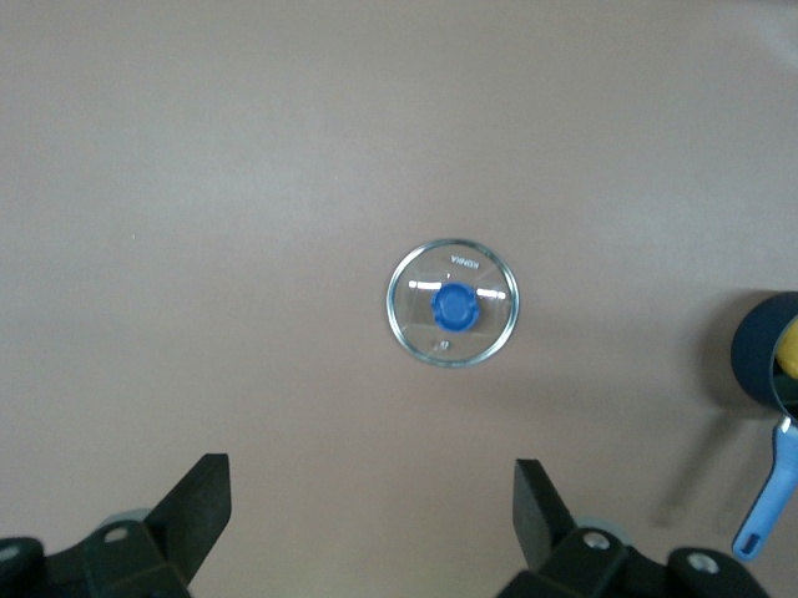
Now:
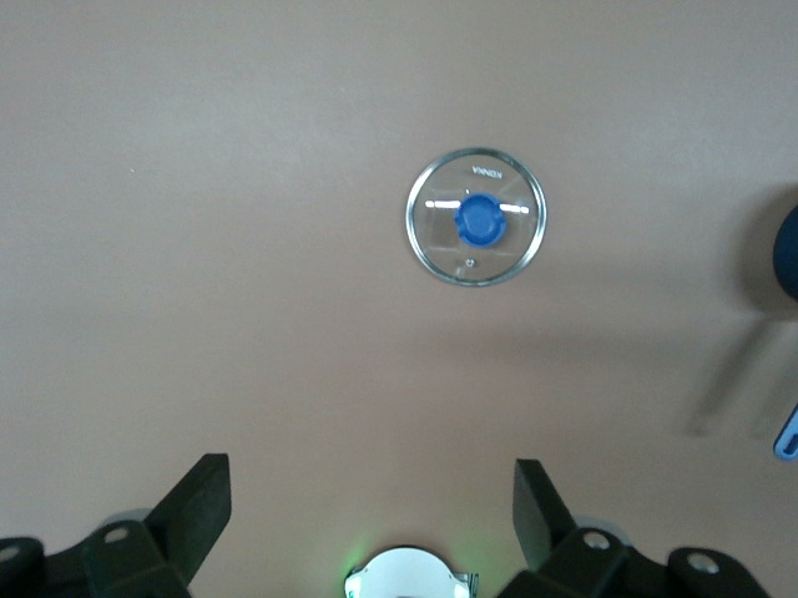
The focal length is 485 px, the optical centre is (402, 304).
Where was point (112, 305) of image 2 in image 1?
[99, 361]
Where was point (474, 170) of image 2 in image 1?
[453, 259]
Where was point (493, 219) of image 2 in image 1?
[467, 307]
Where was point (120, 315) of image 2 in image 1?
[105, 372]
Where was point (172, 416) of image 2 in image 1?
[145, 475]
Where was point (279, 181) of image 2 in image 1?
[271, 256]
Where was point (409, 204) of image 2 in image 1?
[390, 287]
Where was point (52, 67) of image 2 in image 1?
[73, 141]
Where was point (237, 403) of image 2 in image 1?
hidden
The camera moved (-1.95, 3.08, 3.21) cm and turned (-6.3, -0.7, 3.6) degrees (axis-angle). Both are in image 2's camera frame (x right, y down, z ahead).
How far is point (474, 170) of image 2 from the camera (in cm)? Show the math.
Same point in image 1: (453, 259)
Lens distortion: small
Corrected for the turn = (453, 259) rotated by (6.3, 0.7, -3.6) degrees = (455, 201)
Disparity in y = 201 − 170 = 31 px
Pixels from centre = 201 − 304 = -103 px
Depth = (focal length × move down − pixels from centre × move ahead) / disparity = (485 × 3.08 − (-103) × 3.21) / 31 = (1493.8 − (-330.63)) / 31 = 1824.43 / 31 = 58.9 cm
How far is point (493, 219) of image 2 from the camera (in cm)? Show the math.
Same point in image 1: (467, 307)
Lens distortion: small
Corrected for the turn = (467, 307) rotated by (6.3, 0.7, -3.6) degrees = (472, 249)
Disparity in y = 249 − 219 = 30 px
Pixels from centre = 249 − 304 = -55 px
Depth = (focal length × move down − pixels from centre × move ahead) / disparity = (485 × 3.08 − (-55) × 3.21) / 30 = (1493.8 − (-176.55)) / 30 = 1670.35 / 30 = 55.7 cm
